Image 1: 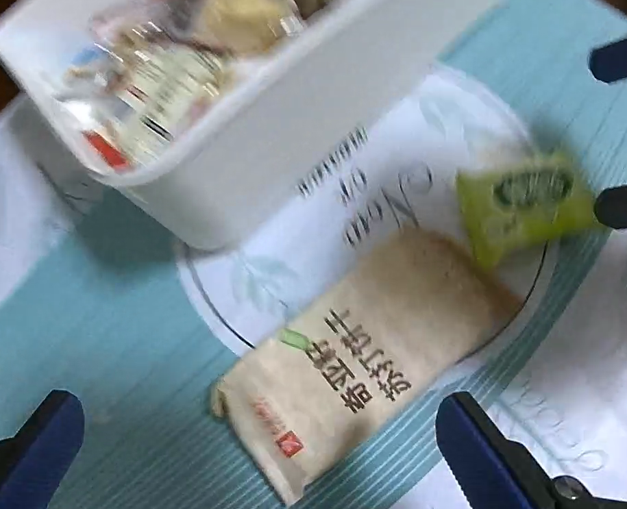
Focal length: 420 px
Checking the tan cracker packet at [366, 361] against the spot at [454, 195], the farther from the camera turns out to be the spot at [454, 195].
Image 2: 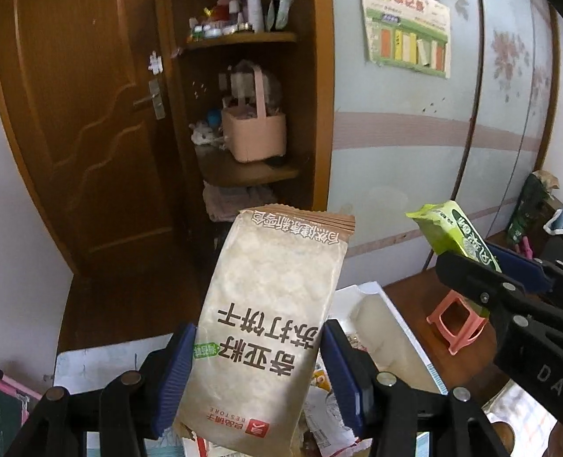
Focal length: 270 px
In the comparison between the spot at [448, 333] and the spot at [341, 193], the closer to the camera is the spot at [341, 193].
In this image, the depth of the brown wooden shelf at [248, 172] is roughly 32.9 inches.
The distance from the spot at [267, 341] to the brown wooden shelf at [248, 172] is 30.2 inches.
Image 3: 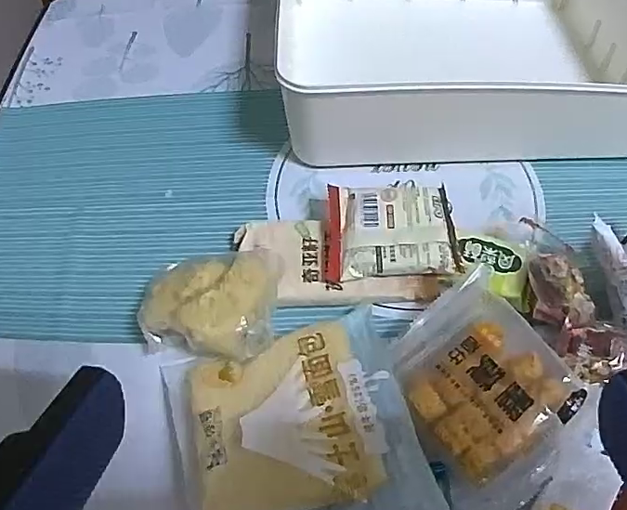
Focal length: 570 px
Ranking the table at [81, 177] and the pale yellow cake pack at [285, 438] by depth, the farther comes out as the table.
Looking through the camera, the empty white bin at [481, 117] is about 14.9 inches away.
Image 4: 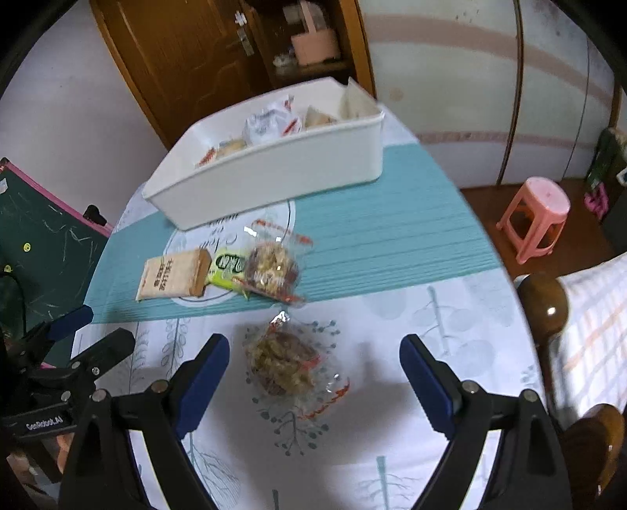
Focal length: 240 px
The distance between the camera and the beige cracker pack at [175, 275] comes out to 9.9 inches.
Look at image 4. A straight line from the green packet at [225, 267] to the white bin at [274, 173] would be 4.5 inches long.
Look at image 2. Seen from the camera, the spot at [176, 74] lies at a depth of 38.8 inches.
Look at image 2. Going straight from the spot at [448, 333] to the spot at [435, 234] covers 49.1 inches.
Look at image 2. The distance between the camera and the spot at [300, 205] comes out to 36.1 inches.
